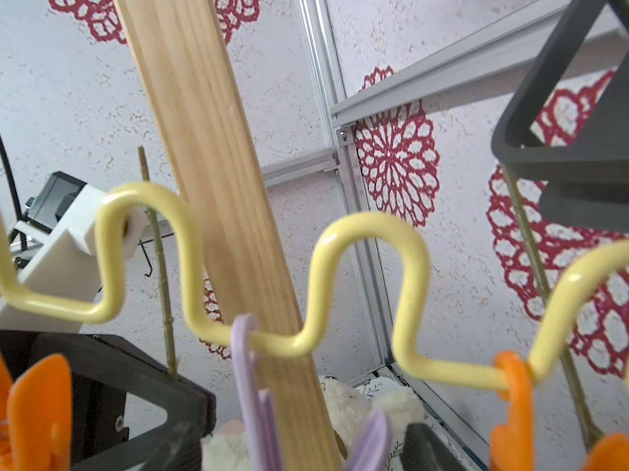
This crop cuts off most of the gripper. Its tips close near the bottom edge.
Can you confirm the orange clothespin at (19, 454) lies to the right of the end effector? no
